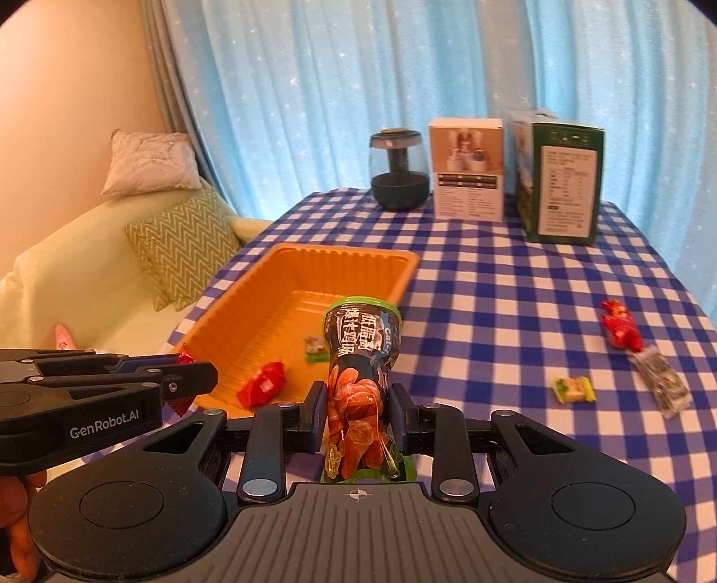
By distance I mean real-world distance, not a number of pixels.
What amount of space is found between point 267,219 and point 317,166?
0.326 meters

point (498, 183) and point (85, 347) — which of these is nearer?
point (498, 183)

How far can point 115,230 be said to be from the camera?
1039 mm

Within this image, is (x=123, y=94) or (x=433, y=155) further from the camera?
(x=123, y=94)

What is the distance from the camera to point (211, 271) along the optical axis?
1211 millimetres

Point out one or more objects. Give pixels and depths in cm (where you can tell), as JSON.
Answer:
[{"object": "yellow-green candy", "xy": [574, 389], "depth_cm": 27.0}, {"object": "white box", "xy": [466, 168], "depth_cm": 54.4}, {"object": "green box", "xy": [560, 180], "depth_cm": 42.2}, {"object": "dark glass jar", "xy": [399, 175]}, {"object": "red candy", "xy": [621, 332], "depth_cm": 28.3}, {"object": "blue checked tablecloth", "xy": [493, 292], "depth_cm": 42.1}]

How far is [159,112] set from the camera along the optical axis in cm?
126.2

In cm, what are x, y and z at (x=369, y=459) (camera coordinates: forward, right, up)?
(12.0, 0.4, -5.7)

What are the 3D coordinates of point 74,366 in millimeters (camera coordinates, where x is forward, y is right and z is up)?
(139, -162, -32)

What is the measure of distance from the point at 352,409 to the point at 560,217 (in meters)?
0.509

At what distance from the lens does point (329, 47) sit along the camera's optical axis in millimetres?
772

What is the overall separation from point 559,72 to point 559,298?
0.619 metres

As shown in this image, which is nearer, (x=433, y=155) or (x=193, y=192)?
(x=433, y=155)

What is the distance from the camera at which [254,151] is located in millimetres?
1216

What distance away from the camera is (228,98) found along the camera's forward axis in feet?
3.531

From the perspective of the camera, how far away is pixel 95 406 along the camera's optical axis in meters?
0.082

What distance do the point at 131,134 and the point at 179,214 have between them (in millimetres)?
552

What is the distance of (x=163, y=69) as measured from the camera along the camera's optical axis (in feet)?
3.531
